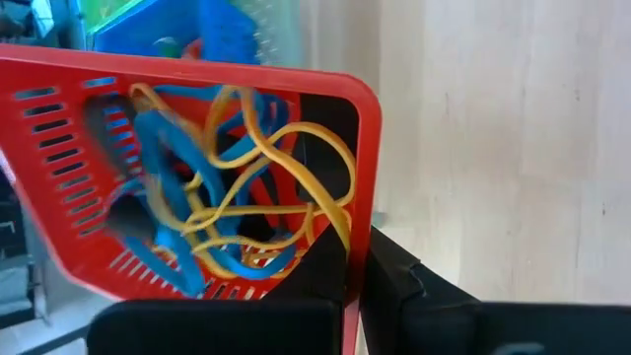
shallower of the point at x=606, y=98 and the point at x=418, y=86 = the point at x=606, y=98
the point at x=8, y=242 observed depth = 218.3 centimetres
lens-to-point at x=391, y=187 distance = 35.8 centimetres
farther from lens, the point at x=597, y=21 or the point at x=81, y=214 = the point at x=597, y=21
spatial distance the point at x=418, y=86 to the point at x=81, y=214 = 30.3 centimetres
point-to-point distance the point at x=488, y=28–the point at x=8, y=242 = 302.8 centimetres
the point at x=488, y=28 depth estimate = 28.6 centimetres
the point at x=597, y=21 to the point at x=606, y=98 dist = 5.9 centimetres
